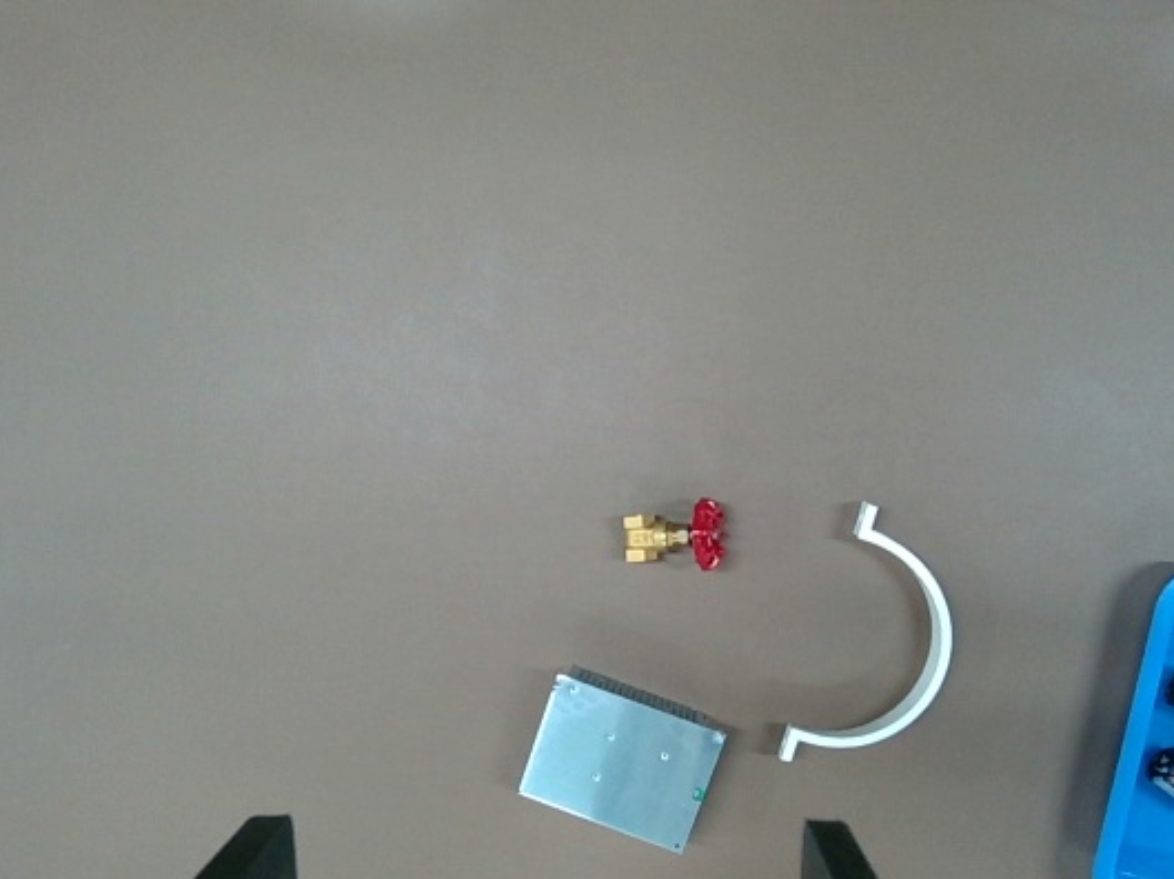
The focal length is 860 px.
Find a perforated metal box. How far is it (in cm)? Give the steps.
Location: (622, 755)
Edge pixels: (540, 727), (706, 788)
Apparent span = sqrt((706 - 540)^2 + (788 - 727)^2) = 177 px
True span: about 12.9 cm
Depth = focal length * true span / apparent span = 860 * 12.9 / 177 = 62.7 cm
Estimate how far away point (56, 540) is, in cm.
70.6
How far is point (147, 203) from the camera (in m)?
0.672
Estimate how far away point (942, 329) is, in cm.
61.4
